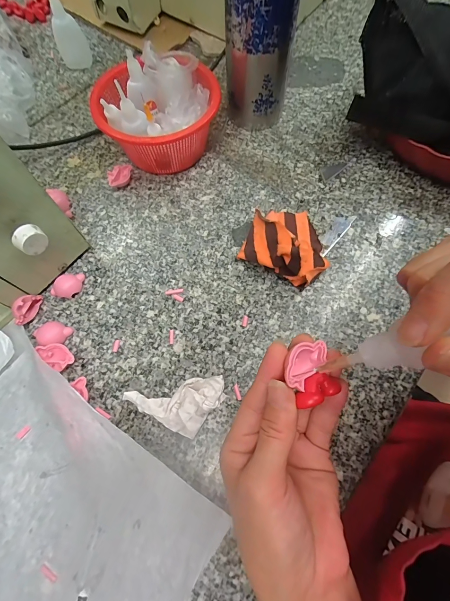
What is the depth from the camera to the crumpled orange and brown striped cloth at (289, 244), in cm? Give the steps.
Edges: (250, 226), (329, 265)
Physical size across the line of sight ~ 9.8 cm
Size in pixels = sqrt((329 - 250)**2 + (265 - 226)**2) = 88 px
Focal length ~ 290 px
Distance from the camera = focal length * physical size / size in pixels = 290 * 9.8 / 88 = 32.3 cm
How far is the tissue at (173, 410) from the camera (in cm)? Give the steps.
Edges: (123, 399), (223, 378)
Physical size across the line of sight ~ 9.4 cm
Size in pixels = sqrt((223 - 123)**2 + (399 - 378)**2) = 102 px
Distance from the camera = focal length * physical size / size in pixels = 290 * 9.4 / 102 = 26.7 cm
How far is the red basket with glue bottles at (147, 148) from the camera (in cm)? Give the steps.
Edges: (89, 106), (220, 106)
Physical size across the line of sight ~ 16.4 cm
Size in pixels = 220 - 89 = 131 px
Distance from the camera = focal length * physical size / size in pixels = 290 * 16.4 / 131 = 36.3 cm
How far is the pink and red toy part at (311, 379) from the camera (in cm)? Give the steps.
Edges: (297, 343), (320, 403)
Physical size across the line of sight ~ 3.8 cm
Size in pixels = sqrt((320 - 297)**2 + (403 - 343)**2) = 64 px
Distance from the camera = focal length * physical size / size in pixels = 290 * 3.8 / 64 = 17.2 cm
